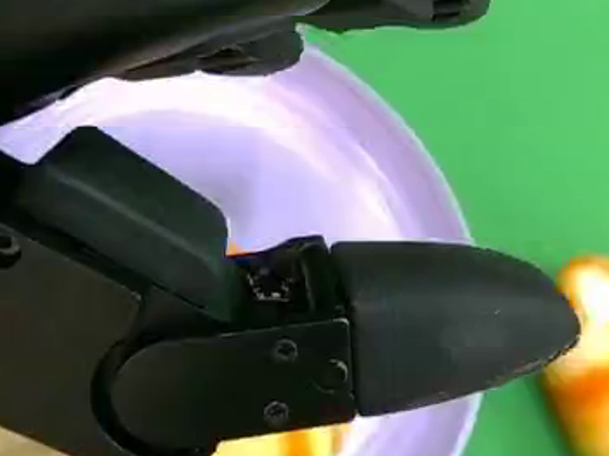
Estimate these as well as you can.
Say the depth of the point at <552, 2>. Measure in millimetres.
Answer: 442
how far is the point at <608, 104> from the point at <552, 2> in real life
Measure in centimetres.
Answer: 8
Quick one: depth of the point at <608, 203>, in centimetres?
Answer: 37
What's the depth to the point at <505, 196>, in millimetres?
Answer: 335
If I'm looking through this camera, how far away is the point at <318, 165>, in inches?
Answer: 11
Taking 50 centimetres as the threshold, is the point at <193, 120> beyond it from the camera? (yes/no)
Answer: no
